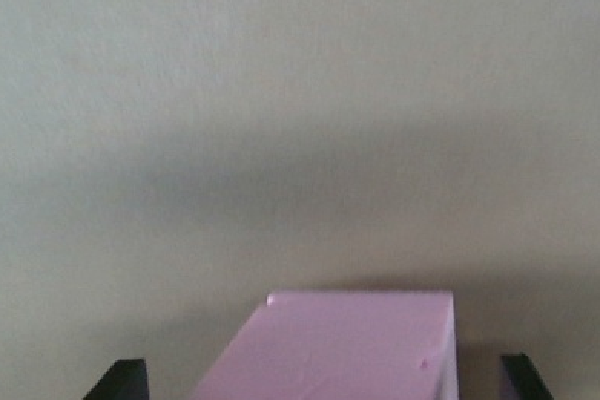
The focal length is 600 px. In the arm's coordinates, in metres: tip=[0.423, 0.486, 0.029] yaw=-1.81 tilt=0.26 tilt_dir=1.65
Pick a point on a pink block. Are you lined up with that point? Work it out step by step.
Pink block: at (332, 393)
Going straight down, the gripper lands at: (325, 365)
Error right in the image ≈ 0.009 m
Error up in the image ≈ 0.007 m (measured in the arm's xy plane; from this camera angle, the point appears below the landing spot)
Image right, in the arm's axes = (cos(yaw), sin(yaw)) = (cos(-1.81), sin(-1.81)) = (-0.237, -0.972)
Image up, in the arm's axes = (-sin(yaw), cos(yaw)) = (0.972, -0.237)
Move = error right × image right + error up × image up = 0.009 × (-0.237, -0.972) + 0.007 × (0.972, -0.237) = (0.005, -0.010) m
Target = tip + move = (0.423, 0.486) + (0.005, -0.010) = (0.428, 0.476) m
Length of the move = √(0.005² + (-0.010)²) = 0.011 m
Lined up (within 0.02 m)? 0.011 < 0.02, so yes
